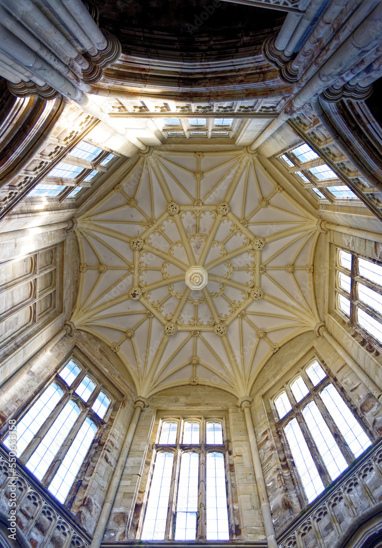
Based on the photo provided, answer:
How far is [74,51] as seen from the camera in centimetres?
882

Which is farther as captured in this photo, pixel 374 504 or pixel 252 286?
pixel 252 286

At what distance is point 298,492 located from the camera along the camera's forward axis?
500 inches

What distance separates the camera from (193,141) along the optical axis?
18.4 metres

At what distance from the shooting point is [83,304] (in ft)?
66.3

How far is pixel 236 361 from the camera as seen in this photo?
837 inches

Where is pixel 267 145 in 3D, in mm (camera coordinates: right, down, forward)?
(3168, -5325, 16703)

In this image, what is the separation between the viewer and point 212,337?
22312 millimetres

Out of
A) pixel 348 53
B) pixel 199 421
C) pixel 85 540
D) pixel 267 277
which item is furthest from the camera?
pixel 267 277

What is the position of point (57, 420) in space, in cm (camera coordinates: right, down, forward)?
(-475, 524, 1442)

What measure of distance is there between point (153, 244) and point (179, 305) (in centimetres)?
372

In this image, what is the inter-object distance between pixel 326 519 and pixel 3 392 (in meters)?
9.89

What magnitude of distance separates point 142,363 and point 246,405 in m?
5.88

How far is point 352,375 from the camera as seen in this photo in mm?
14266

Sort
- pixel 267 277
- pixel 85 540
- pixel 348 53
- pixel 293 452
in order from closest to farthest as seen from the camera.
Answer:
pixel 348 53
pixel 85 540
pixel 293 452
pixel 267 277

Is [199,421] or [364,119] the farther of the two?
[199,421]

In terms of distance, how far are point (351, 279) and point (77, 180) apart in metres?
11.2

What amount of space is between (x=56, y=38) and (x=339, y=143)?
6768 millimetres

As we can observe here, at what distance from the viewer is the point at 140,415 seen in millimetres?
18359

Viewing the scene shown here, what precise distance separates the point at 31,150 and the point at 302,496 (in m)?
12.7

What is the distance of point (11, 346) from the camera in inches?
525

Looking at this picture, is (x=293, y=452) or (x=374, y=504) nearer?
(x=374, y=504)

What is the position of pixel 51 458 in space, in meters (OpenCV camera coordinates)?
(-4.50, 5.97, 13.02)
